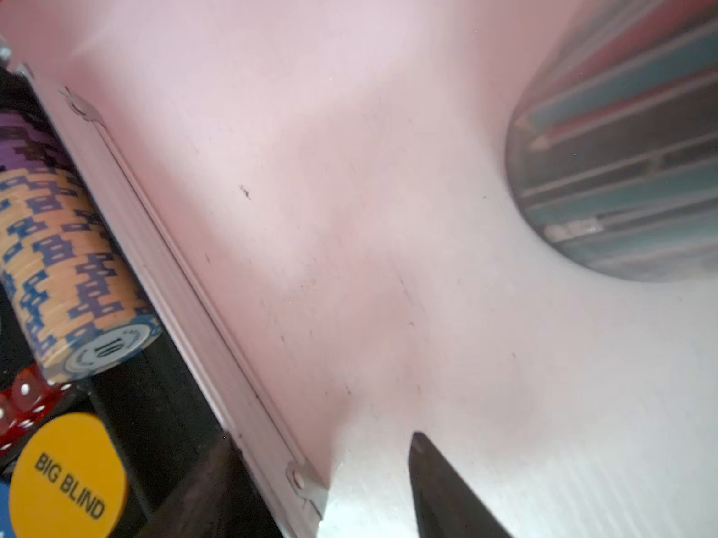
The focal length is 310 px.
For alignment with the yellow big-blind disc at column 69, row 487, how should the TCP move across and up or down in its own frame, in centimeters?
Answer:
Shift 10.1 cm to the left and 3.8 cm down.
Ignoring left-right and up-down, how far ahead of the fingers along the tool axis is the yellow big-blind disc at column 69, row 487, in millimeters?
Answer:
Approx. 11 mm.
